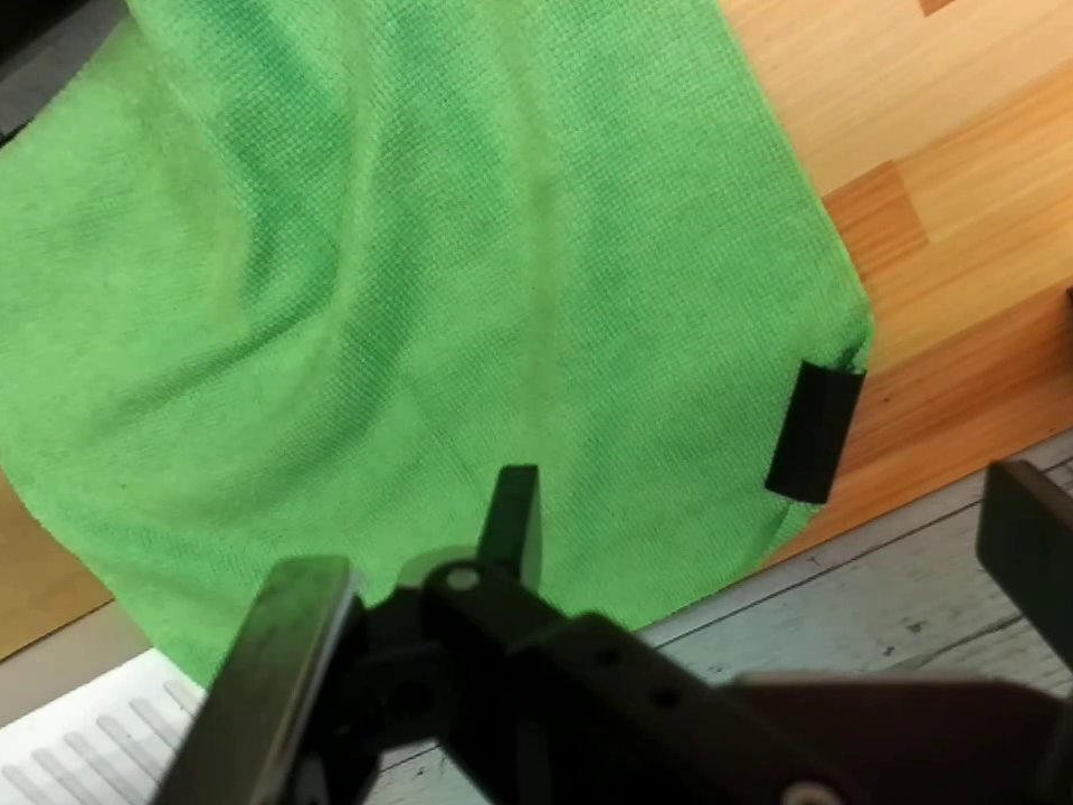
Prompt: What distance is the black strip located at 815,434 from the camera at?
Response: Roughly 276mm

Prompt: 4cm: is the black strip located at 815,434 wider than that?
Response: Nope

